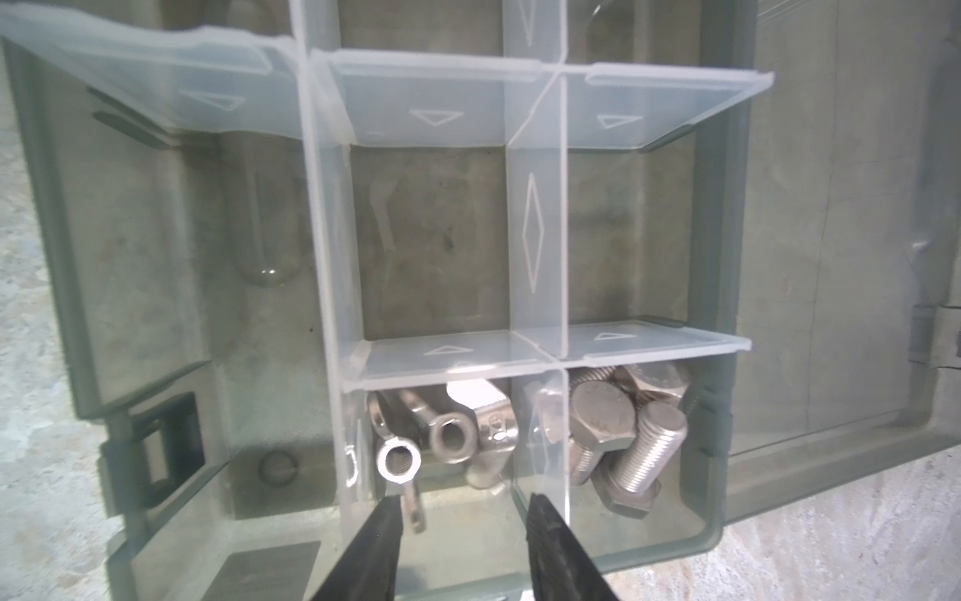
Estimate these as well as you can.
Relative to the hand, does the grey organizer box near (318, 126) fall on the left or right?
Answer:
left
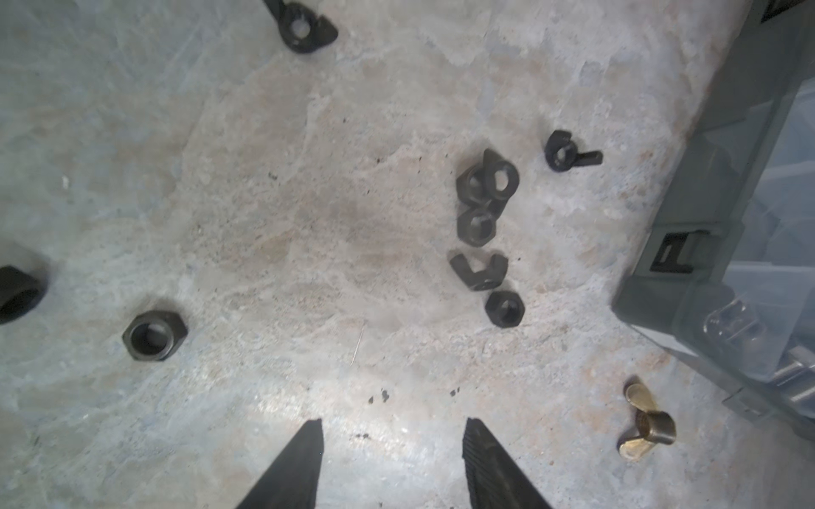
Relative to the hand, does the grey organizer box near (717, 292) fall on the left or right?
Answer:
right
